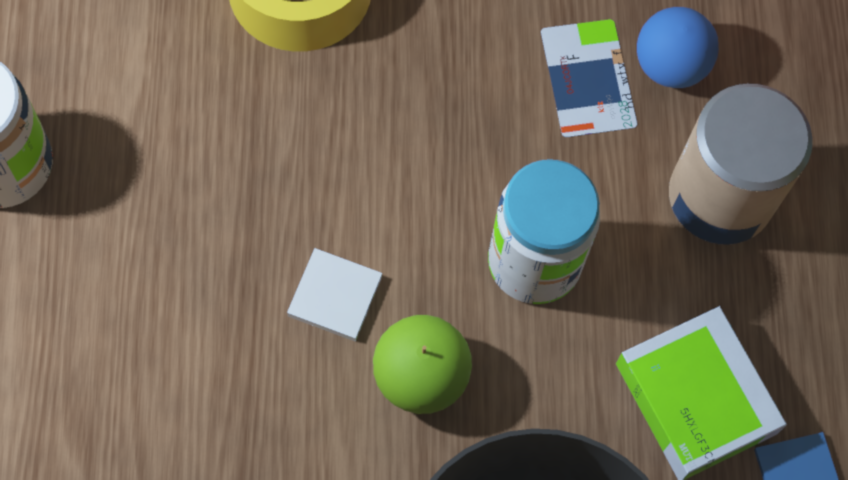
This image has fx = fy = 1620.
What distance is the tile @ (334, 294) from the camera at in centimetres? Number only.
108.5
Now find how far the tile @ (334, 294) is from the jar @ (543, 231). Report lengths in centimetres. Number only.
16.7
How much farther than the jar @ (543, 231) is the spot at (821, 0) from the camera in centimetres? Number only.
18.8
